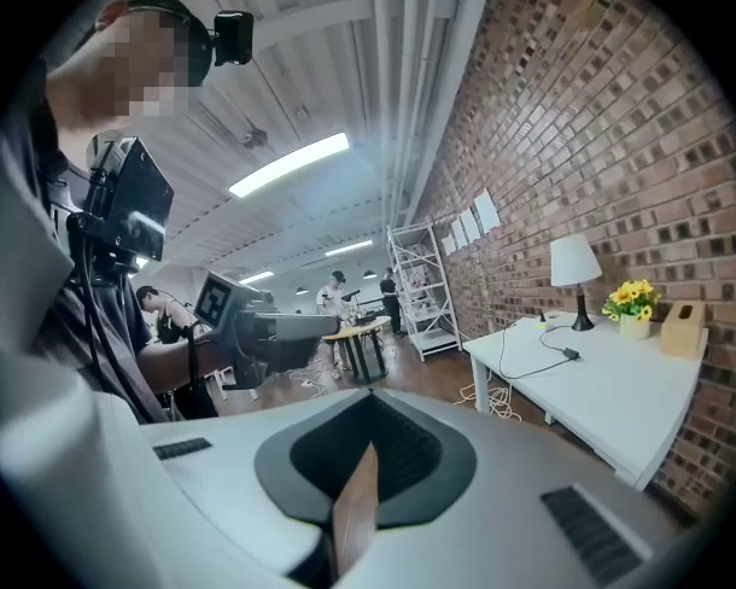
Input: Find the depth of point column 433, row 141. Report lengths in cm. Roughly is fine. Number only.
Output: 150
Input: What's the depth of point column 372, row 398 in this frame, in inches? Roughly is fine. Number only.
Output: 4
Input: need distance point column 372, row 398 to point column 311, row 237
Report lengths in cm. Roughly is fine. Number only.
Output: 403
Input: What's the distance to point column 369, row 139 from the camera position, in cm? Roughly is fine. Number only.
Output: 185
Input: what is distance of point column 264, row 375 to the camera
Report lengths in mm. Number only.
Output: 206
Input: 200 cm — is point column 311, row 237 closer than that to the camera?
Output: no
